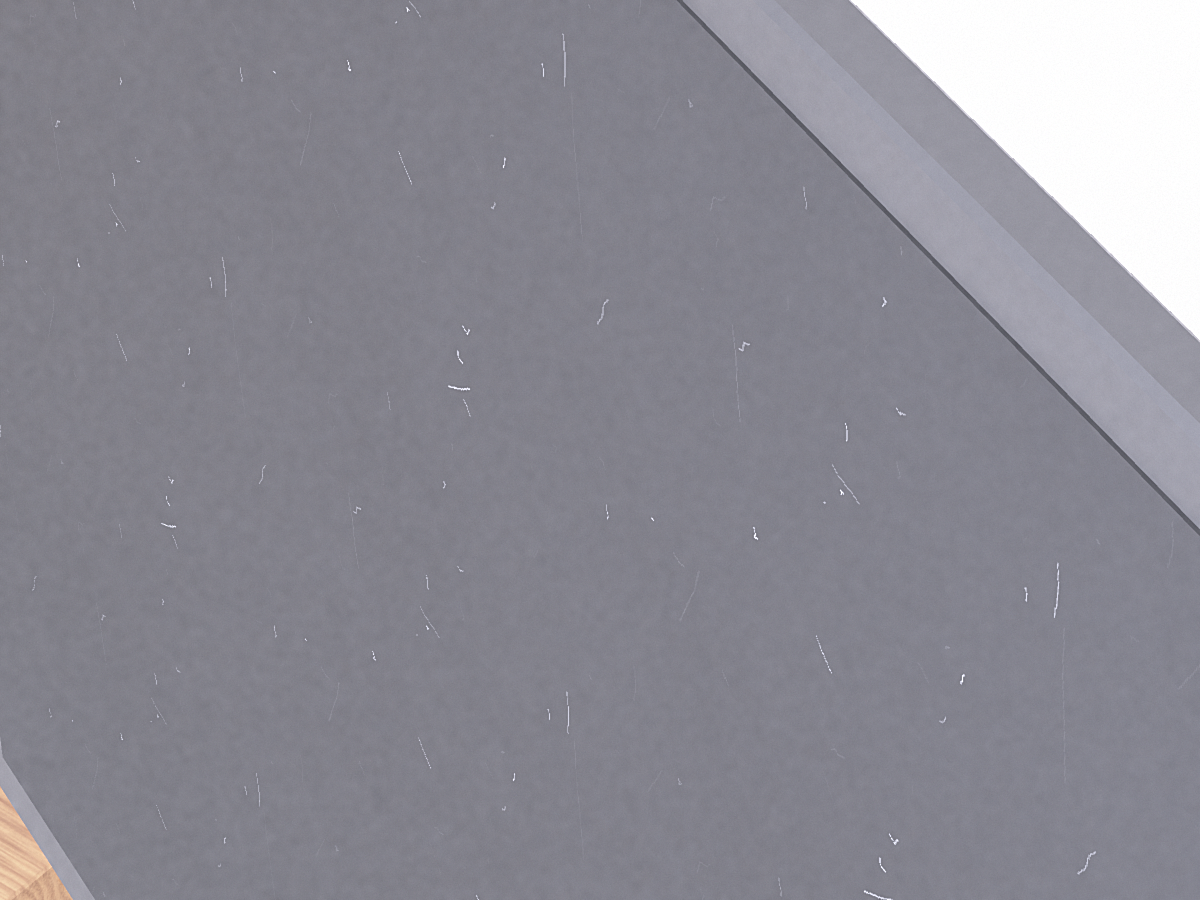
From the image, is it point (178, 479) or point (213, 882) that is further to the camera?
point (213, 882)

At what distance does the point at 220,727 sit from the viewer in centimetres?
66.3

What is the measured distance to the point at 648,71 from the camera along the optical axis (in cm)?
45.8

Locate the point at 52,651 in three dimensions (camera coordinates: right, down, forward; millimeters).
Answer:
(-86, 32, 732)

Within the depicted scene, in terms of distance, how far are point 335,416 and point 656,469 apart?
0.095 m

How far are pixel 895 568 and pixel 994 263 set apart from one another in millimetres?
46

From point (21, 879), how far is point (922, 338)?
1.493ft

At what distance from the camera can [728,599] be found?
48.2cm

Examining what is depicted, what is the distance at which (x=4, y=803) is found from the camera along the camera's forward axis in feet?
2.833

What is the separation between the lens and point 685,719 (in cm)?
50.4

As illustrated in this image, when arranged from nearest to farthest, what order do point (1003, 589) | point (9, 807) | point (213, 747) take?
point (1003, 589) < point (213, 747) < point (9, 807)

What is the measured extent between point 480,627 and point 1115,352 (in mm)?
172

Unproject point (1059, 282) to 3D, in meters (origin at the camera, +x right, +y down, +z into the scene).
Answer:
(0.039, -0.014, 0.400)

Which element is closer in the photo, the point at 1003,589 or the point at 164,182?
the point at 1003,589

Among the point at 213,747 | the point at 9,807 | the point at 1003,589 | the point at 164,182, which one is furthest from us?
the point at 9,807

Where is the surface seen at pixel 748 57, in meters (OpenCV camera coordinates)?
(0.014, -0.037, 0.438)

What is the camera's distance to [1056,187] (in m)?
1.068

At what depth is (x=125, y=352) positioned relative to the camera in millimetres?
646

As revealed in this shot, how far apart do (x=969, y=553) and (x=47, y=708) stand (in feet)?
1.122

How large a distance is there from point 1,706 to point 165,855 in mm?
73

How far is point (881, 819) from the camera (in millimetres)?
465

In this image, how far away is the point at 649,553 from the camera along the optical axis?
0.498 metres

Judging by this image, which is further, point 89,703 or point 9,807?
point 9,807
